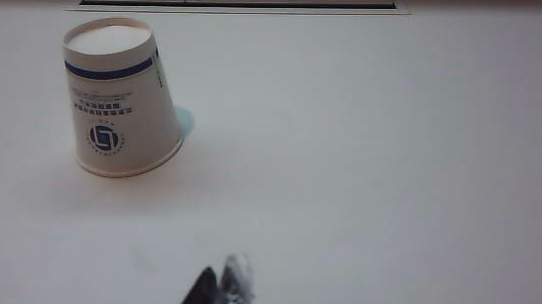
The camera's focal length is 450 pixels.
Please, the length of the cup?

0.107 m.

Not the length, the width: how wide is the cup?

0.062 m.

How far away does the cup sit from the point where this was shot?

0.277 m.

